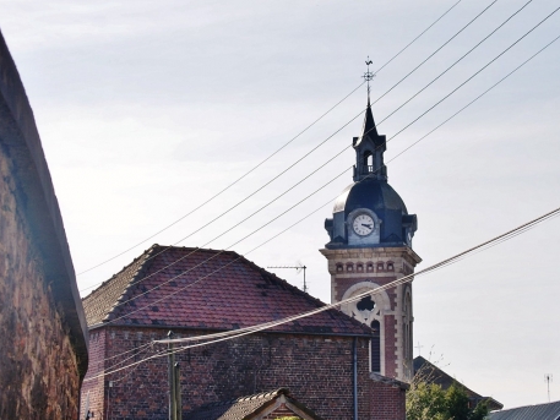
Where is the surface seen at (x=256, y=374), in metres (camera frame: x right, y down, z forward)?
(-0.70, 4.94, 36.92)

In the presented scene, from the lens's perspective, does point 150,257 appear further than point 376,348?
No

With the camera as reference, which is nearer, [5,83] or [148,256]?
[5,83]

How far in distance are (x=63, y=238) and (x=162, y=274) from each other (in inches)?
1210

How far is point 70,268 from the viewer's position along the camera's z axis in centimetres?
759

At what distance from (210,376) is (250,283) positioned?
13.0 feet

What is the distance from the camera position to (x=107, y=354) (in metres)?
34.7

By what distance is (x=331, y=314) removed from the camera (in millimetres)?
39066

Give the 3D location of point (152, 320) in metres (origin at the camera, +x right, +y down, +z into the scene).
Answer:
(-3.69, 3.19, 35.61)

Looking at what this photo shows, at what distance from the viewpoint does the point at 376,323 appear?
69.9 meters

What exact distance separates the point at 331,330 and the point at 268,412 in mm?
9539

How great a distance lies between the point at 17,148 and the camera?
5484 mm

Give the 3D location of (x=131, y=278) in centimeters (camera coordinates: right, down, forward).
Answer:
(-443, 205, 3679)

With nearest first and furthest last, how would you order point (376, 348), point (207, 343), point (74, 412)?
point (74, 412)
point (207, 343)
point (376, 348)

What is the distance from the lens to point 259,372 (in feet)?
121

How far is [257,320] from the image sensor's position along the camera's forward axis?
1463 inches

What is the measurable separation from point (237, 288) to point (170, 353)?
13004 millimetres

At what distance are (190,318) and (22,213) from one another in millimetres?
30416

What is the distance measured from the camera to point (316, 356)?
124ft

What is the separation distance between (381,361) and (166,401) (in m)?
34.0

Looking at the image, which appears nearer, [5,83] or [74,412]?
[5,83]

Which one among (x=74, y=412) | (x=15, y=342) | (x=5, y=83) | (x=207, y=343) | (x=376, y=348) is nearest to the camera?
(x=5, y=83)

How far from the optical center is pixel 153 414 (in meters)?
35.1
